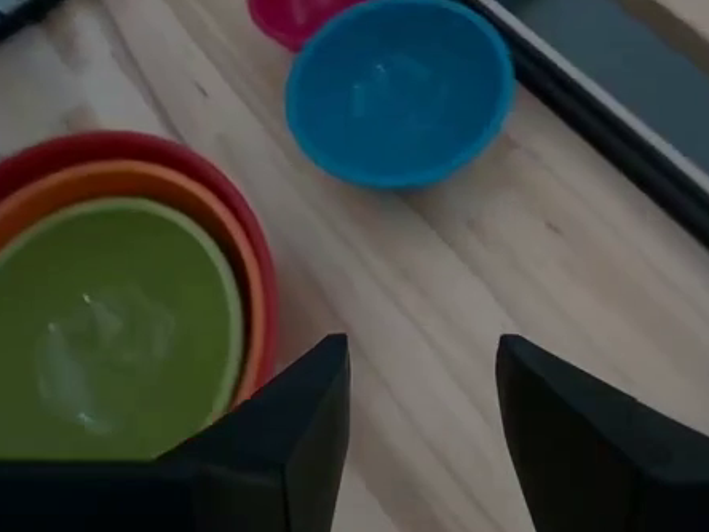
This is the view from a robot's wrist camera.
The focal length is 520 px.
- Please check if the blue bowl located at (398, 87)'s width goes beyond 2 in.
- Yes
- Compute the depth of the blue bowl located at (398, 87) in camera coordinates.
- 0.403 m
